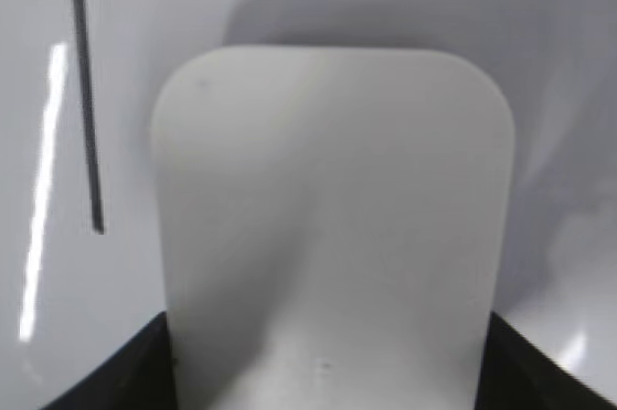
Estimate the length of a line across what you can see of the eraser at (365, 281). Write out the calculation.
Physical size ≈ 5.7 cm
Endpoints: (167, 281), (495, 281)
Size in the image = 495 - 167 = 328 px
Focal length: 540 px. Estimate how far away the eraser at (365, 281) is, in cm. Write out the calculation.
Distance from the camera = focal length × physical size / size in the image = 540 × 5.7 / 328 = 9.4 cm
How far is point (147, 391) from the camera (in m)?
0.091
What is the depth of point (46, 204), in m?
0.136
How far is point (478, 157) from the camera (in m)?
0.086
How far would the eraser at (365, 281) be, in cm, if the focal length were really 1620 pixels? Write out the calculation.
Distance from the camera = focal length × physical size / size in the image = 1620 × 5.7 / 328 = 28.2 cm
